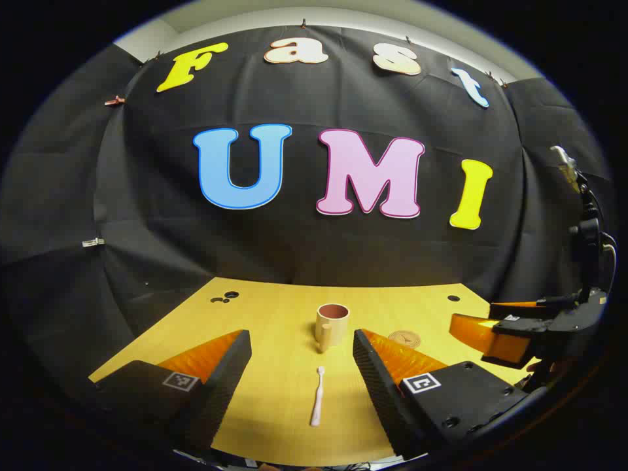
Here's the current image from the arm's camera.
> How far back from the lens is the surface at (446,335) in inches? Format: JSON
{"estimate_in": 17.2}
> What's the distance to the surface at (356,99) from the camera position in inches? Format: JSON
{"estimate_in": 22.1}
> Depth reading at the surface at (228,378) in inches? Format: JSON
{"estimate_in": 3.2}
